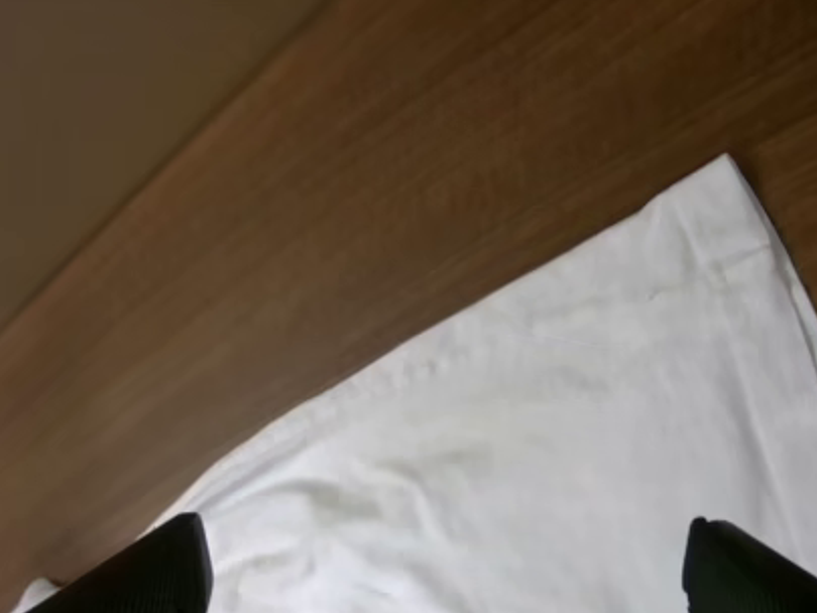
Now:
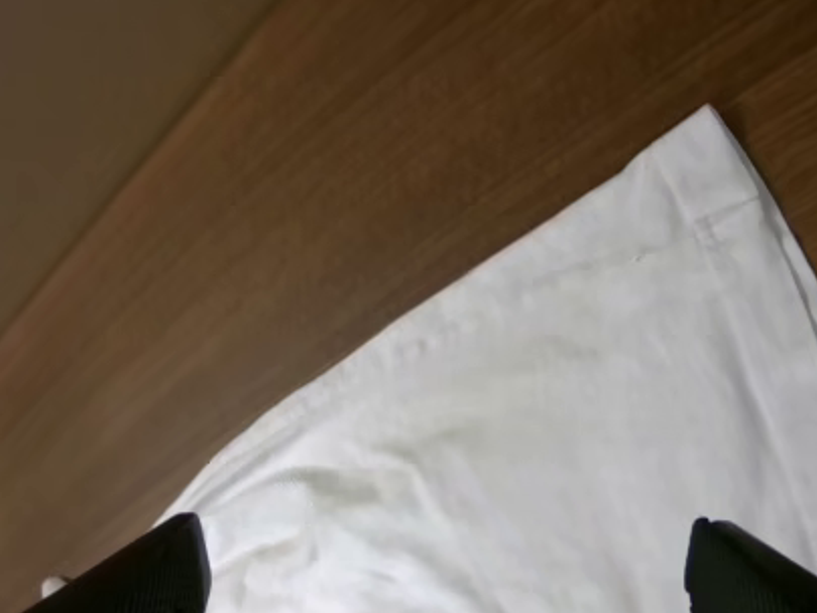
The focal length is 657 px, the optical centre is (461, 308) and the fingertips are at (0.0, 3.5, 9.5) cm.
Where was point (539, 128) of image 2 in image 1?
[560, 163]
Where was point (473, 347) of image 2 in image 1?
[482, 373]
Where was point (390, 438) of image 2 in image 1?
[394, 457]
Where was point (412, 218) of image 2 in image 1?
[430, 242]
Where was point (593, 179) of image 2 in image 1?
[611, 216]
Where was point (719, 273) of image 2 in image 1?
[728, 316]
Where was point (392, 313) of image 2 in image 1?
[405, 333]
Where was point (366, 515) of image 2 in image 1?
[365, 530]
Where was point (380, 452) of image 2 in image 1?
[383, 470]
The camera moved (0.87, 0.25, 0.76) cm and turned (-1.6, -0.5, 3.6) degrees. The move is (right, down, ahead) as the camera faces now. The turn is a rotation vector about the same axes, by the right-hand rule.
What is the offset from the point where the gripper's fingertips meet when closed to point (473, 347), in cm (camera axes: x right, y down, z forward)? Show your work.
In image 1: (482, 373)
Lens distortion: small
Corrected for the turn = (482, 373) rotated by (1.6, 0.5, -3.6) degrees = (491, 353)
Disparity in x = 491 - 473 = 18 px
Pixels from centre = 491 - 461 = 30 px
Depth = (focal length * move right - pixels from centre * move ahead) / disparity = (657 * 0.87 - 30 * 0.76) / 18 = (571.59 - 22.8) / 18 = 548.79 / 18 = 30.5 cm
Right of the camera = (x - centre x) * depth / focal length = (473 - 461) * 30.5 / 657 = 0.6 cm
Down from the camera = (y - centre y) * depth / focal length = (347 - 308) * 30.5 / 657 = 1.8 cm
Offset = (right, down, depth) - fingertips = (0.6, 1.8, 30.5) - (0.0, 3.5, 9.5) = (0.6, -1.7, 21.0) cm
Would closing now pinch that exact spot? no
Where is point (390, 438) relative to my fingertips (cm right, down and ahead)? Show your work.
In image 1: (394, 457)
Lens distortion: small
Corrected for the turn = (394, 457) rotated by (1.6, 0.5, -3.6) degrees = (409, 441)
Disparity in x = 409 - 390 = 19 px
Pixels from centre = 409 - 461 = -52 px
Depth = (focal length * move right - pixels from centre * move ahead) / disparity = (657 * 0.87 - (-52) * 0.76) / 19 = (571.59 - (-39.52)) / 19 = 611.11 / 19 = 32.2 cm
Right of the camera = (x - centre x) * depth / focal length = (390 - 461) * 32.2 / 657 = -3.5 cm
Down from the camera = (y - centre y) * depth / focal length = (438 - 308) * 32.2 / 657 = 6.4 cm
Offset = (right, down, depth) - fingertips = (-3.5, 6.4, 32.2) - (0.0, 3.5, 9.5) = (-3.5, 2.9, 22.7) cm
Would closing now pinch that exact spot? no
